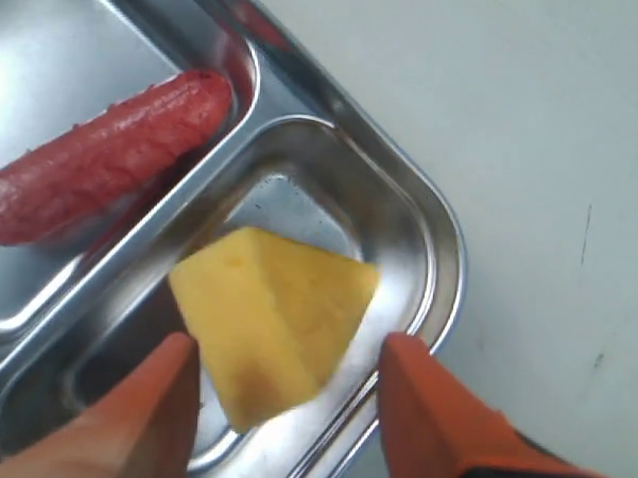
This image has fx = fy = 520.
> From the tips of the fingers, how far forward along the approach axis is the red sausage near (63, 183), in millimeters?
68 mm
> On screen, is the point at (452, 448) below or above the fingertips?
below
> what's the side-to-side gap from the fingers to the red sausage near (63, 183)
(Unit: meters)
0.076 m left
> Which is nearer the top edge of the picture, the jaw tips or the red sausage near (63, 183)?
the red sausage near (63, 183)
